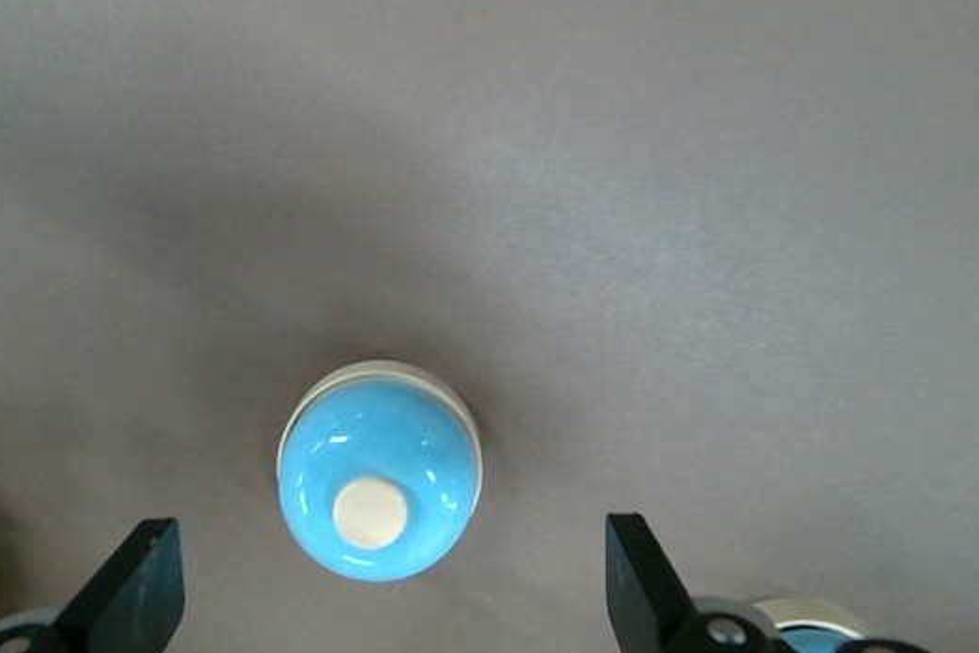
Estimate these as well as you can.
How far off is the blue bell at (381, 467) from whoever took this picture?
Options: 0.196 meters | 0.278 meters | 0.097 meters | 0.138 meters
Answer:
0.196 meters
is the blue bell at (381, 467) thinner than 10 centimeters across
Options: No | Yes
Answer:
Yes
